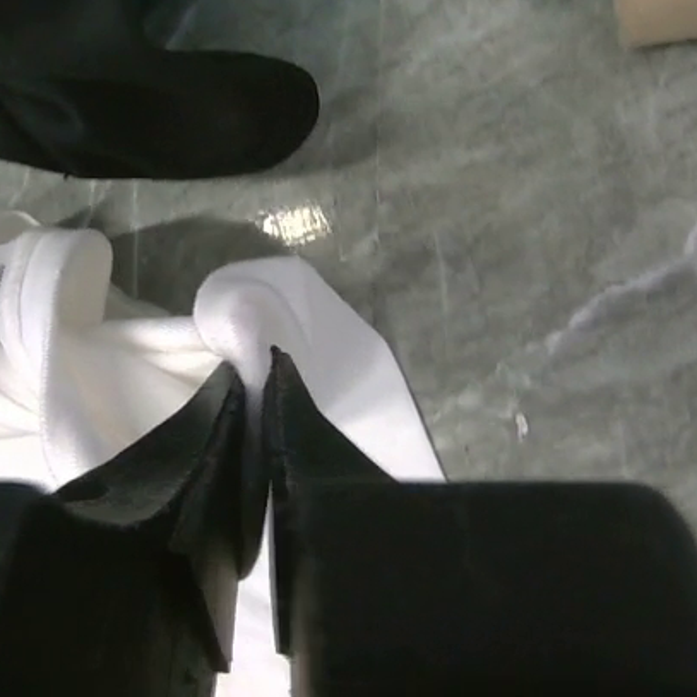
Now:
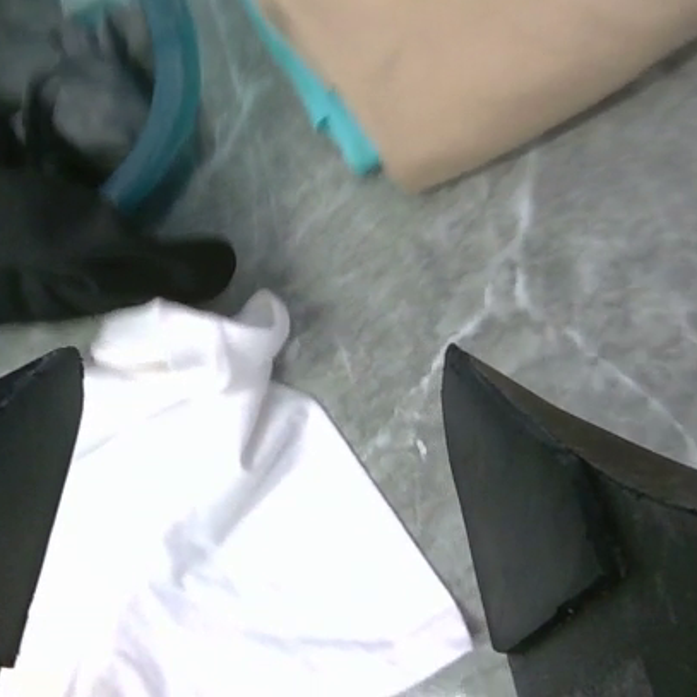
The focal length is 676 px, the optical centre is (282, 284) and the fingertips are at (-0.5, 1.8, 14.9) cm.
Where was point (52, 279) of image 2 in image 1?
[5, 93]
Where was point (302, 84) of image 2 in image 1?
out of view
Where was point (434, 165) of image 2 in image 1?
[696, 6]
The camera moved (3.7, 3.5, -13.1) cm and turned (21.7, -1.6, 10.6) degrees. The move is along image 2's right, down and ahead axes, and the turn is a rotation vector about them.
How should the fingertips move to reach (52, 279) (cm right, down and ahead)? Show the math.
Match in image 1: (5, 93)
Lens distortion: small
With the camera's turn undone = (5, 93) rotated by (-21.7, 1.6, -10.6) degrees = (26, 404)
Disparity in y = 404 - 279 = 125 px
Pixels from centre = 404 - 284 = 120 px
Depth = (focal length · move down - pixels from centre · move ahead) / disparity = (676 · 3.5 - 120 · (-13.1)) / 125 = (2366 - (-1572)) / 125 = 3938 / 125 = 31.5 cm
Right of the camera = (x - centre x) · depth / focal length = (52 - 282) · 31.5 / 676 = -10.7 cm
Down from the camera = (y - centre y) · depth / focal length = (279 - 284) · 31.5 / 676 = -0.2 cm
Offset = (right, down, depth) - fingertips = (-10.7, -0.2, 31.5) - (-0.5, 1.8, 14.9) = (-10.2, -2.0, 16.6) cm
Between the fingers? no
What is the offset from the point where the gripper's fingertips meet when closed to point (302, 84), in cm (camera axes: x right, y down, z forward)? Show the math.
Match in image 1: out of view, so can't triangulate
Estimated depth ≈ 37.8 cm
Right of the camera = (x - centre x) · depth / focal length = (302 - 282) · 37.8 / 676 = 1.1 cm
Down from the camera = (y - centre y) · depth / focal length = (84 - 284) · 37.8 / 676 = -11.2 cm
Offset = (right, down, depth) - fingertips = (1.1, -11.2, 37.8) - (-0.5, 1.8, 14.9) = (1.6, -13.0, 22.9) cm
Between the fingers? no
